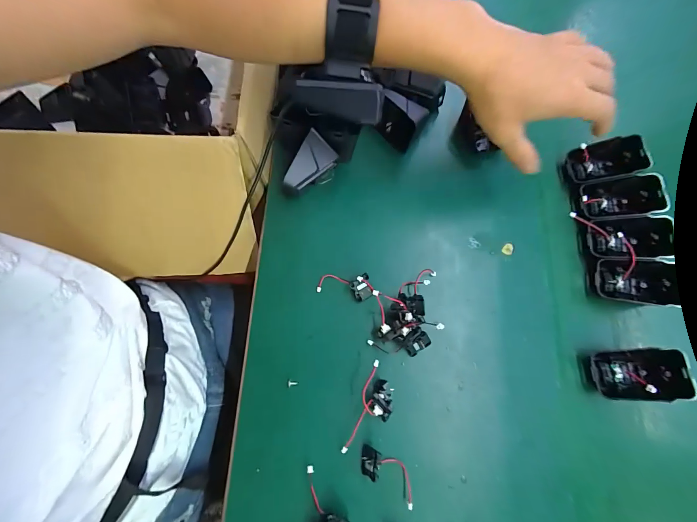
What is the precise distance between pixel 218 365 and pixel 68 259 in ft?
0.646

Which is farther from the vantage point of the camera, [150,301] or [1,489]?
[150,301]

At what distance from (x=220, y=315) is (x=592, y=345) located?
42.9cm

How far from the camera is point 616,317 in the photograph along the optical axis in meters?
0.323

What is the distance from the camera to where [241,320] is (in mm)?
411

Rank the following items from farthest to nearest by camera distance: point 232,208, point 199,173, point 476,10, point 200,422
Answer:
point 200,422 > point 232,208 > point 199,173 > point 476,10

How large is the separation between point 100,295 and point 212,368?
14.8 centimetres

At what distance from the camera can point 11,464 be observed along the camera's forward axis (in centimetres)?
22.9

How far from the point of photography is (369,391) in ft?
0.933

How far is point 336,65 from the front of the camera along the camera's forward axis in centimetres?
23.8

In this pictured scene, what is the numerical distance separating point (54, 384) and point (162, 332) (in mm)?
117

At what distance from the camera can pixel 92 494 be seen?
0.277 meters

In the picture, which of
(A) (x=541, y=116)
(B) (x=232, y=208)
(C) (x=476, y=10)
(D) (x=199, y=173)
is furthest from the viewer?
(B) (x=232, y=208)

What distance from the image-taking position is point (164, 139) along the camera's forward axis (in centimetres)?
26.9

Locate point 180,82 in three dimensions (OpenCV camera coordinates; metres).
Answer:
(-0.274, -0.292, 0.507)

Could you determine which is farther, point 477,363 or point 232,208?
point 232,208

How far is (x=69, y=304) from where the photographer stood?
0.262 metres

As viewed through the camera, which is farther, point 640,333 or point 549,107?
point 640,333

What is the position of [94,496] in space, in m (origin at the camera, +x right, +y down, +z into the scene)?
(-0.226, 0.211, 0.277)

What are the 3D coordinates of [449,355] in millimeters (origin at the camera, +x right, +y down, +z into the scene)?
(96, 90, 296)

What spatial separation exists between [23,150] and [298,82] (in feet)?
0.798

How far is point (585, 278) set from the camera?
0.337 m

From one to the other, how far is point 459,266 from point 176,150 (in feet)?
0.960
